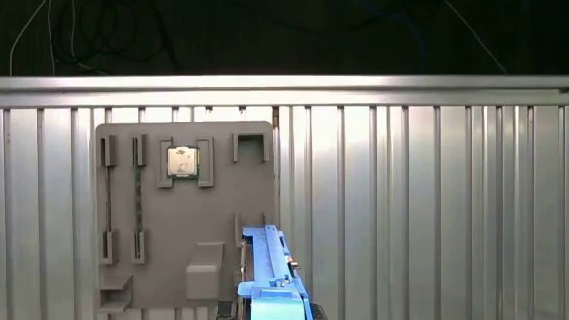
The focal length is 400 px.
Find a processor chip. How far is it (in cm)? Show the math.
Location: (182, 157)
Opposite edges: (183, 146), (183, 177)
Span in the image = 177 - 146 = 31 px
True span ≈ 3.5 cm
Depth = focal length × true span / span in the image = 400 × 3.5 / 31 = 45.2 cm
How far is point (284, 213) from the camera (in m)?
0.479
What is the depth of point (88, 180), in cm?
46.9
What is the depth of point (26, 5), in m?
1.291
